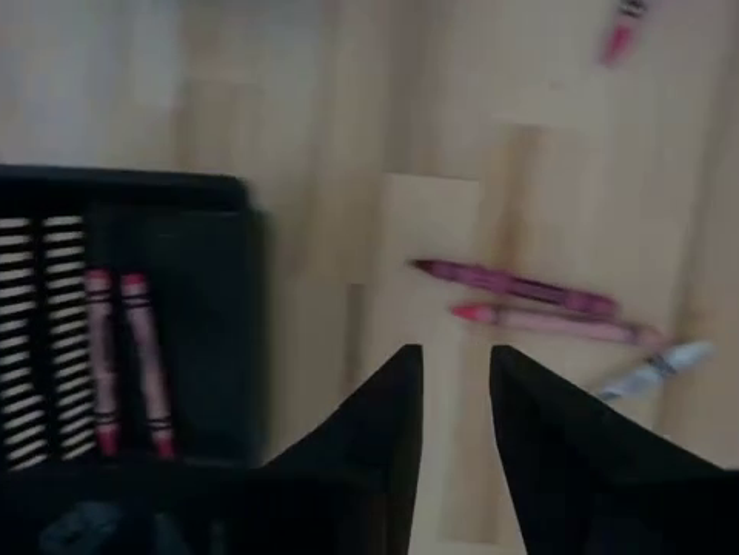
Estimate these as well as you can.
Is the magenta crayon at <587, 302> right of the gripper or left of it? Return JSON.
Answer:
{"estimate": "right"}
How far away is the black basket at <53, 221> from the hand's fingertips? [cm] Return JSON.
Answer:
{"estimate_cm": 20.1}
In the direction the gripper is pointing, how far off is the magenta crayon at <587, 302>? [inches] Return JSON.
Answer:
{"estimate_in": 4.2}
